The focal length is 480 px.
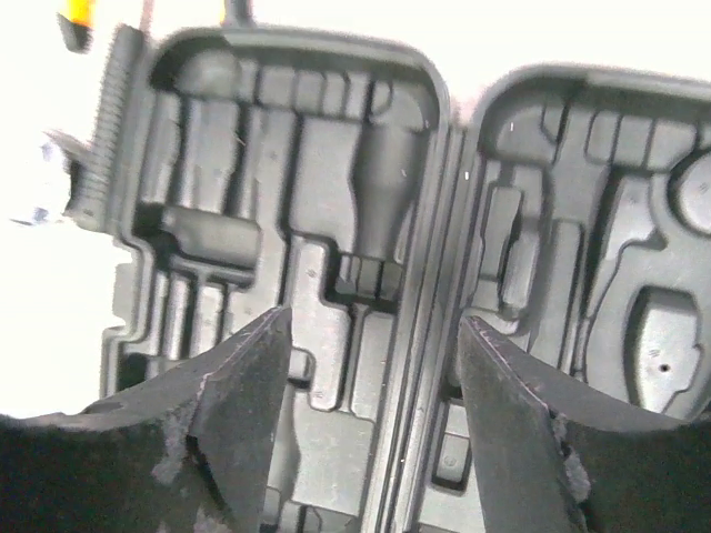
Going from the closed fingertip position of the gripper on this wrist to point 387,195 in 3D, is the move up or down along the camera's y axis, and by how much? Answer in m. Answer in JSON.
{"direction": "up", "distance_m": 0.050}

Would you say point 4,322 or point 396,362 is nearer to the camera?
point 396,362

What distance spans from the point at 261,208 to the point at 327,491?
0.468 ft

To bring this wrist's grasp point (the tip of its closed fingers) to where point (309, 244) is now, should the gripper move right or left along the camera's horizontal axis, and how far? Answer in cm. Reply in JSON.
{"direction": "left", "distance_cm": 2.6}

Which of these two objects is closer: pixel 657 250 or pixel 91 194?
pixel 657 250

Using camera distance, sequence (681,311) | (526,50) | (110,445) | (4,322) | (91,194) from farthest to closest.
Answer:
(4,322)
(91,194)
(526,50)
(681,311)
(110,445)

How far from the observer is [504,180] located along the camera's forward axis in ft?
0.660

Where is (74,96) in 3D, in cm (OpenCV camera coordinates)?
(-15.3, -9.3, 26.9)

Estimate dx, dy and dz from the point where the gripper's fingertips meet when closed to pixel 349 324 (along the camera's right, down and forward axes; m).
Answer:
(-0.008, 0.009, 0.070)

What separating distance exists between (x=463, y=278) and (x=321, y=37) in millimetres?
119

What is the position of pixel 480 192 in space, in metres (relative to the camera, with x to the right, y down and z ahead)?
(0.052, -0.031, 0.199)

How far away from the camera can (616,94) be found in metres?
0.186

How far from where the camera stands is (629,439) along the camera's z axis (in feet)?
0.153

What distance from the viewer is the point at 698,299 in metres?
0.195

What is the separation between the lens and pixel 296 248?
223 mm

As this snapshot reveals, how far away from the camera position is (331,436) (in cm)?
23.5

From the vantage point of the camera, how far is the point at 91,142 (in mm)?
254

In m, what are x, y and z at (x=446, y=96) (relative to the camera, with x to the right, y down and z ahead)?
(0.037, -0.070, 0.194)

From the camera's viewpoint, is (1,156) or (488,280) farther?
(1,156)

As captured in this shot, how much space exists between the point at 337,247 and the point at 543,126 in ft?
0.356

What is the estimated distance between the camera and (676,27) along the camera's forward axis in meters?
0.201

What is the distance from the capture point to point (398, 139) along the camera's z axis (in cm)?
22.4

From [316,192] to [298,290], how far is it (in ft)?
0.151

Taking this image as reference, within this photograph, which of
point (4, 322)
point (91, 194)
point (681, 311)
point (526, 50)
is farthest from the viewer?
point (4, 322)

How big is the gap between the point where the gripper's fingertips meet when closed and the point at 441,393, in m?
0.078

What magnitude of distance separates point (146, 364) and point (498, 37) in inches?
9.28

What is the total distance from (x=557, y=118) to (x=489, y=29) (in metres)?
0.053
